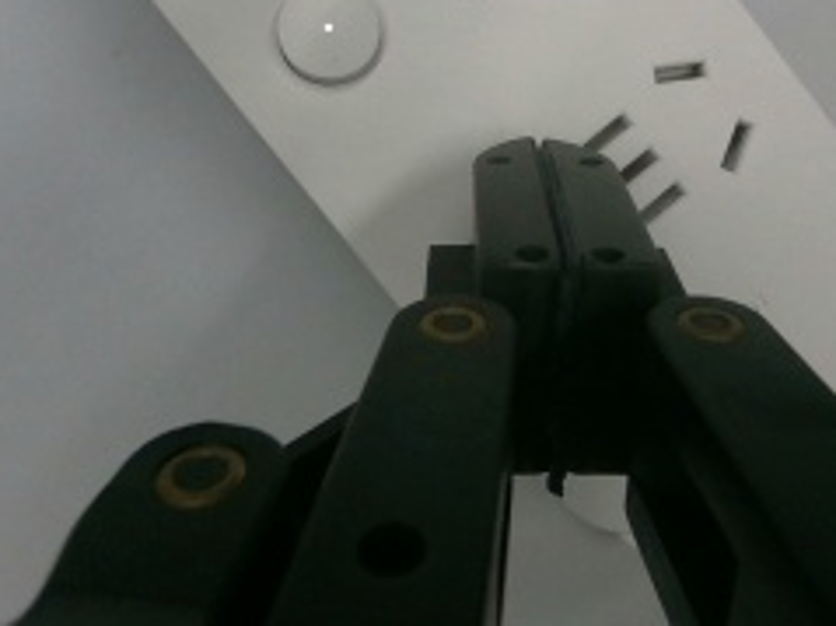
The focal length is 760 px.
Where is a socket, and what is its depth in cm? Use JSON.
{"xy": [669, 138], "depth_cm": 11.1}
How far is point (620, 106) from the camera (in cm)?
11.1
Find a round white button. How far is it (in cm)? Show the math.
Position in the image: (330, 29)
Edge pixels: (278, 31), (379, 31)
Apparent size = 379 - 278 = 101 px
Physical size ≈ 1.4 cm
Distance from the camera = focal length × physical size / apparent size = 760 × 1.4 / 101 = 10.5 cm
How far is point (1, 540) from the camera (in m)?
0.132
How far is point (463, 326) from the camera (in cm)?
7.7
